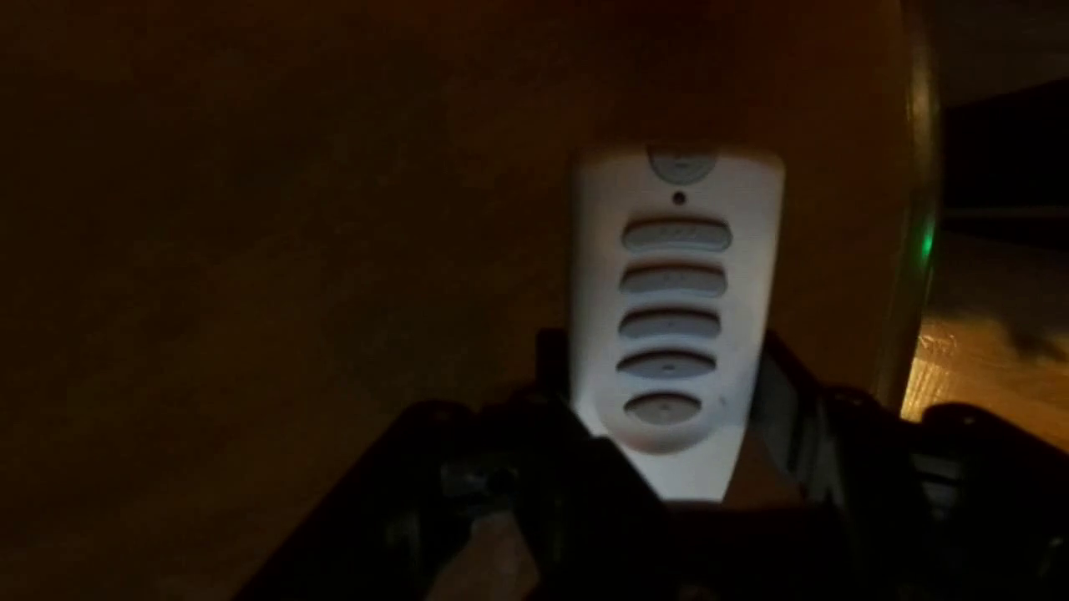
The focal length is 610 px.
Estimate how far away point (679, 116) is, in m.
0.225
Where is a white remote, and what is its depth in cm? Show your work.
Pixel: (677, 207)
Edges: (571, 320), (764, 327)
Span in the image = √((764 − 571)² + (327 − 320)²) = 193 px
Physical span ≈ 4.4 cm
Depth = focal length × physical span ÷ span in the image = 610 × 4.4 ÷ 193 = 13.9 cm
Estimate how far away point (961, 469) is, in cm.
11.2
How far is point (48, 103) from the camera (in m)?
0.219
